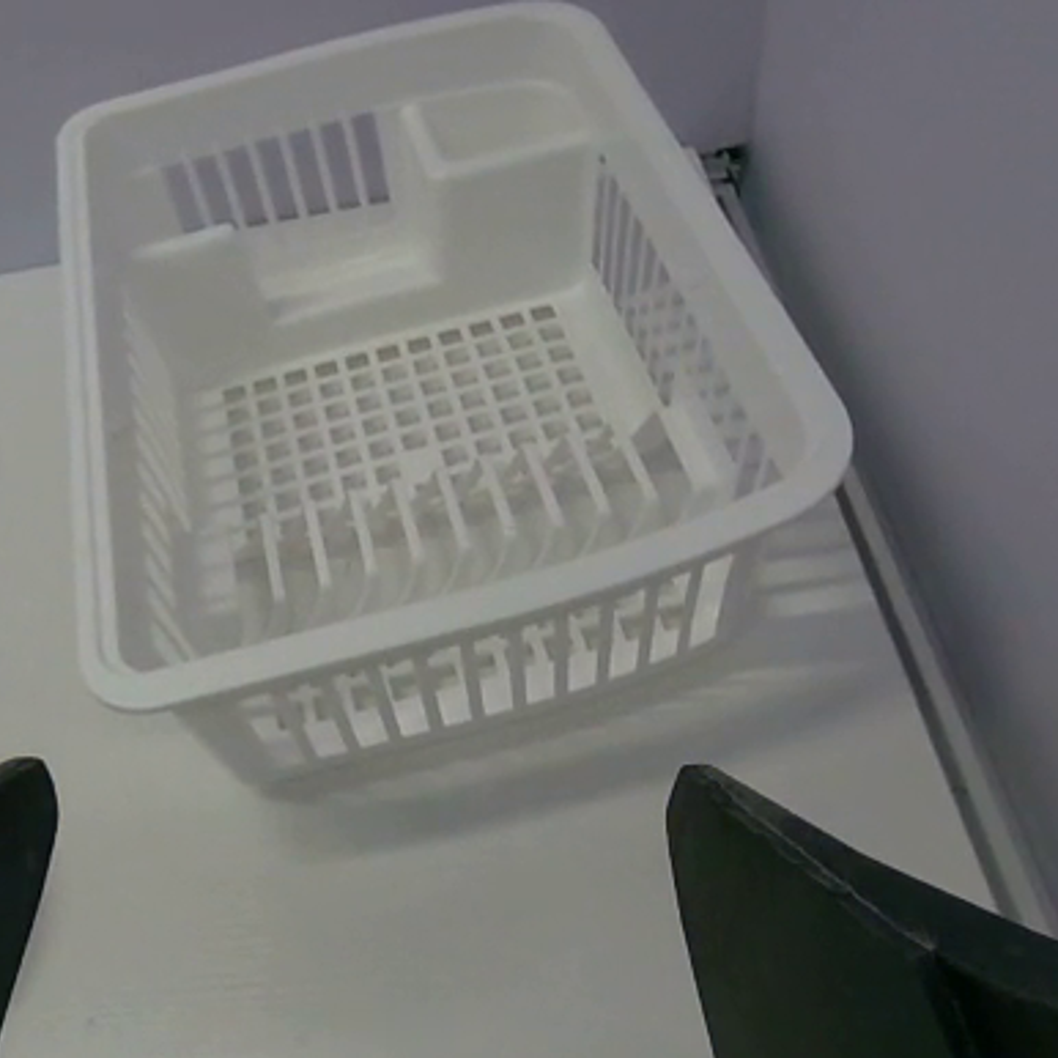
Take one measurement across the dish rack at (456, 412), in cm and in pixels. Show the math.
Real size ~ 30.6 cm
Edge pixels: (78, 472), (767, 290)
Apparent size = sqrt((767 - 78)**2 + (472 - 290)**2) = 713 px
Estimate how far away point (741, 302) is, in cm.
45.2
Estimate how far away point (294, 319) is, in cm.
66.0
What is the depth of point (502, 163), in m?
0.59
